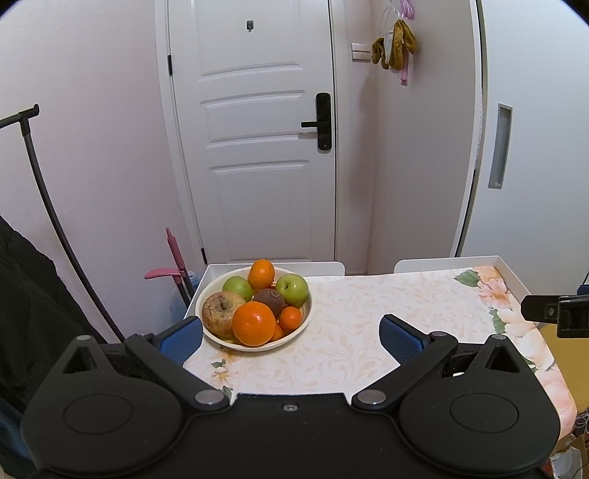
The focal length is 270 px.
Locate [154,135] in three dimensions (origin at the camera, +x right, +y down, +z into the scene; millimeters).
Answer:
(-632, -554, 1079)

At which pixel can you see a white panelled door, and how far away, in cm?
(254, 147), 125.3 cm

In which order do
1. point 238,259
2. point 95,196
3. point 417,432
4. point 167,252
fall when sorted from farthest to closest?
point 238,259
point 167,252
point 95,196
point 417,432

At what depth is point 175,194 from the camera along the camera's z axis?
1326 millimetres

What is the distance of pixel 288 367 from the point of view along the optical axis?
381mm

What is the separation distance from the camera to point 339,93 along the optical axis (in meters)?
1.094

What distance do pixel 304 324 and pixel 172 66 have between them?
52.26 inches

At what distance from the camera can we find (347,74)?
1041 mm

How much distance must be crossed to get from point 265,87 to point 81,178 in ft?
2.873

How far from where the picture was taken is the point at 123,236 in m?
0.900

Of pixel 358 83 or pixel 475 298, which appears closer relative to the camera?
pixel 475 298

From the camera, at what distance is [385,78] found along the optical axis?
0.902m

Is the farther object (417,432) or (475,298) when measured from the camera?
(475,298)

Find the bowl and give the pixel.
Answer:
[305, 313]

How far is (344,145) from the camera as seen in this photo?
1.230m

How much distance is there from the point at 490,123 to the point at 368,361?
541 millimetres

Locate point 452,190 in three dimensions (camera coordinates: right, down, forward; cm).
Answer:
(39.1, -15.7, 56.9)

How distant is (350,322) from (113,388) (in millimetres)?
429

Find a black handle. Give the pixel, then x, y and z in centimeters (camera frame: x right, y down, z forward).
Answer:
[320,123], at (13.5, -60.8, 116.6)

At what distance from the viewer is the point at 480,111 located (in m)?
0.413
